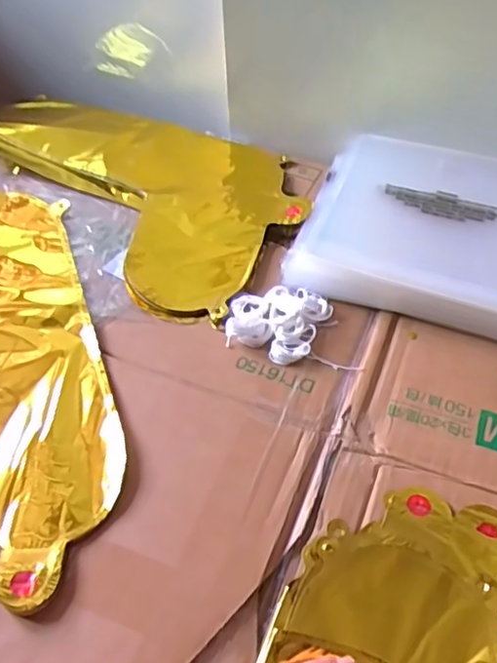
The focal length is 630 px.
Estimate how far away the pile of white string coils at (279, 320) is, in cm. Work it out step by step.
Endpoints: (225, 321), (329, 320)
Actual span ≈ 8.6 cm
Span in pixels = √((329 - 225)² + (321 - 320)²) = 104 px
Depth = focal length · actual span / span in pixels = 630 · 8.6 / 104 = 52.1 cm
